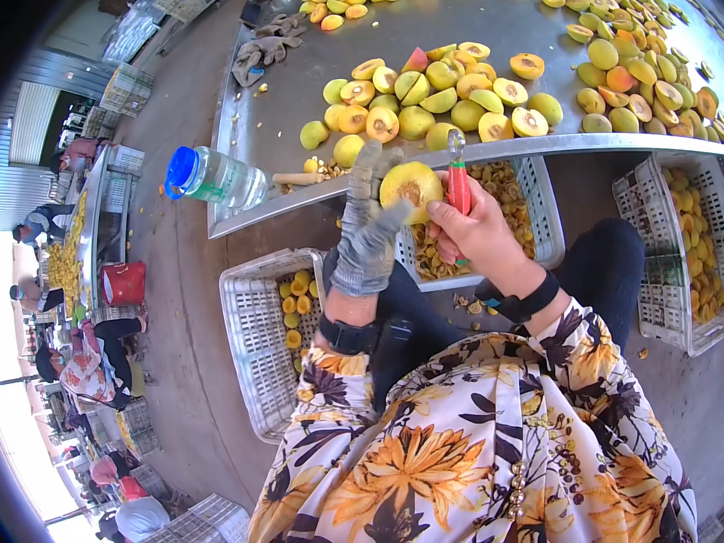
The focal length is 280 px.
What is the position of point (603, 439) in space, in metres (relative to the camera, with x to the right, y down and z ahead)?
(0.209, 0.149, 0.140)

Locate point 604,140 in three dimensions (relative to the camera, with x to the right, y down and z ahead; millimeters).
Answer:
(356, -206, 263)

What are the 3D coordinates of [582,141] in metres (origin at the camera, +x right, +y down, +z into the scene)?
(0.315, -0.197, 0.279)

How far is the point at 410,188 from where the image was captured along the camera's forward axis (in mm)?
274

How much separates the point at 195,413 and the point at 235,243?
996 millimetres

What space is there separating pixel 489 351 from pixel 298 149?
49.0cm

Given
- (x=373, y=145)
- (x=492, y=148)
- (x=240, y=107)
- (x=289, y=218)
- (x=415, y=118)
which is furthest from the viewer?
(x=289, y=218)

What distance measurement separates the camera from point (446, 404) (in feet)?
0.779

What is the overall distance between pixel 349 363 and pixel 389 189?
196mm

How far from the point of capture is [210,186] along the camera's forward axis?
519 millimetres

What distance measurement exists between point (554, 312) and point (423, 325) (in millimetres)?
286

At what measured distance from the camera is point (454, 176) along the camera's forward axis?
246mm

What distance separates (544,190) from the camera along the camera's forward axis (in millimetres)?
453

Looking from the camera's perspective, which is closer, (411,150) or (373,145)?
(373,145)

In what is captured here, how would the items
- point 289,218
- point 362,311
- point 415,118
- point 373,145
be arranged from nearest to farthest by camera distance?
point 373,145
point 362,311
point 415,118
point 289,218

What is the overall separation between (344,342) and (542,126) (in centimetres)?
41.8

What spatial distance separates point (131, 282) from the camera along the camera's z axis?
1355mm

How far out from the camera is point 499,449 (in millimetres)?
161

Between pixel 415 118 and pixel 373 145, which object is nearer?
pixel 373 145

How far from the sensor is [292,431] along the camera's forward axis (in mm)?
276

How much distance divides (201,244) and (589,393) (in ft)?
4.687

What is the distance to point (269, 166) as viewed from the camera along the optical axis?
534 mm
